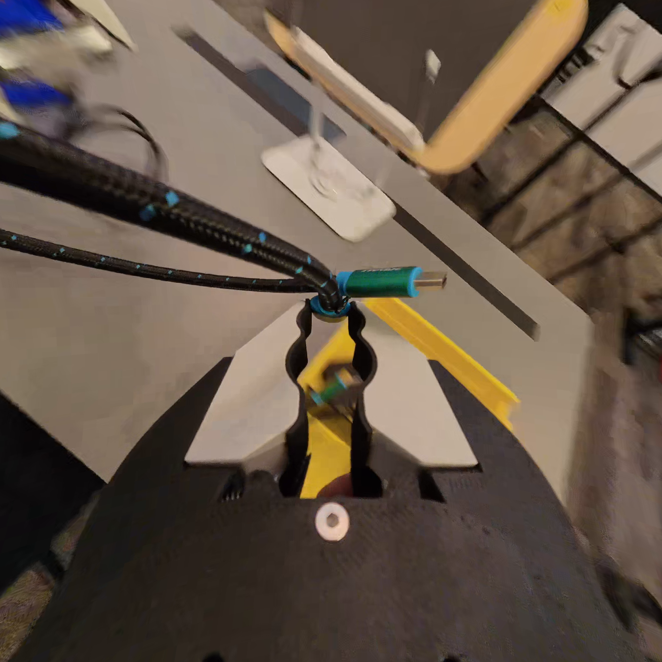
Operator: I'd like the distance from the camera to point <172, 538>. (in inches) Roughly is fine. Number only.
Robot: 2
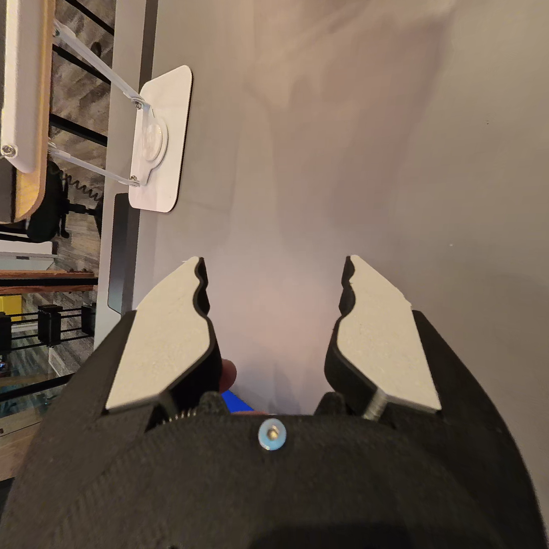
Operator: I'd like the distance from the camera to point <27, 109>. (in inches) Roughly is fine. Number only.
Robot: 10
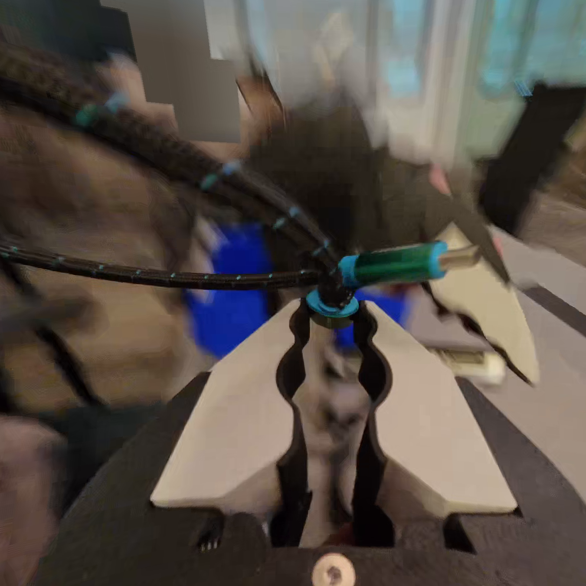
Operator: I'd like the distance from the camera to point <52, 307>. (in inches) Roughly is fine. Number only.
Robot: 19
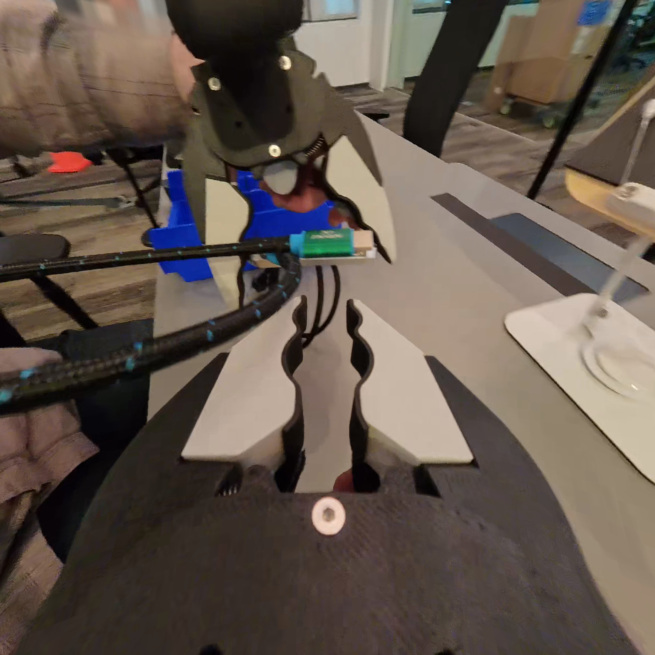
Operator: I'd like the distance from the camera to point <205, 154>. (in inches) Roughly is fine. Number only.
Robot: 7
